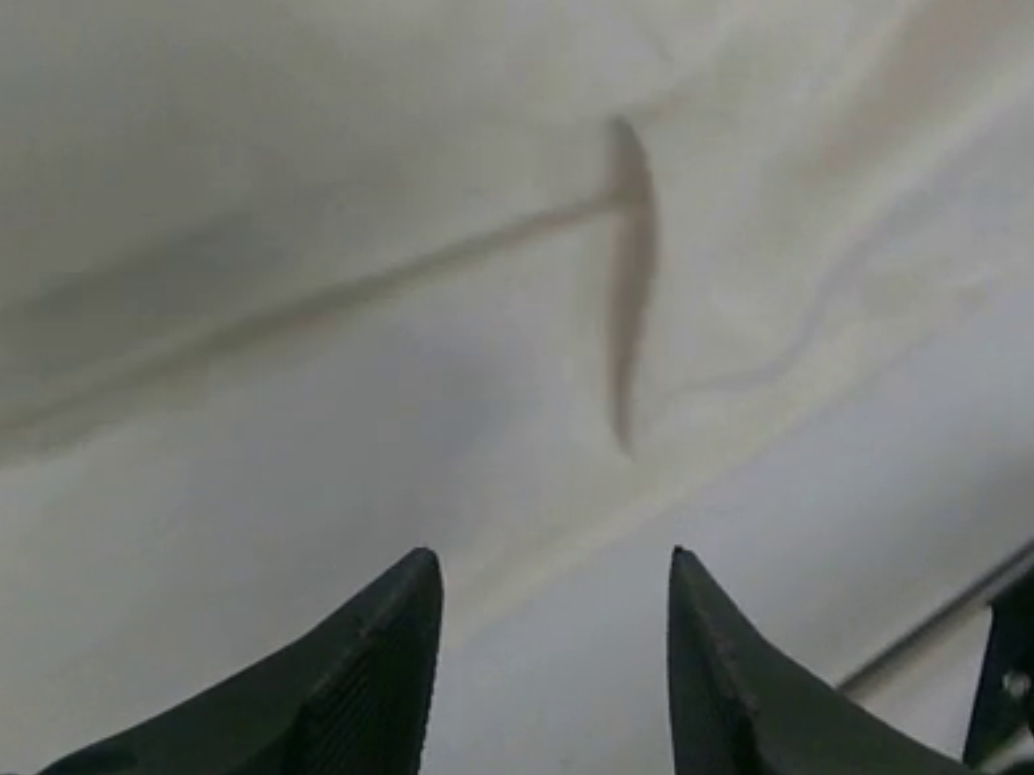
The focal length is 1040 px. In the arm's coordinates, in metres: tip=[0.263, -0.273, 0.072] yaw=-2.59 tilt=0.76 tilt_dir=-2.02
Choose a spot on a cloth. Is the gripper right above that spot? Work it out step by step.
Cloth: pixel (276, 72)
Going straight down, the gripper lands at: (355, 419)
Gap right in the picture ≈ -0.008 m
Gap up in the picture ≈ 0.062 m
Picture right, in the arm's axes = (cos(yaw), sin(yaw)) = (cos(-2.59), sin(-2.59)) = (-0.852, -0.524)
Picture up, in the arm's axes = (-sin(yaw), cos(yaw)) = (0.524, -0.852)
Move = gap right · picture right + gap up · picture up = -0.008 · (-0.852, -0.524) + 0.062 · (0.524, -0.852) = (0.039, -0.049) m
New position = tip + move = (0.263, -0.273) + (0.039, -0.049) = (0.302, -0.322) m
Length of the move = √(0.039² + (-0.049)²) = 0.063 m
Lined up (within 0.02 m)? 0.063 ≥ 0.02, so no
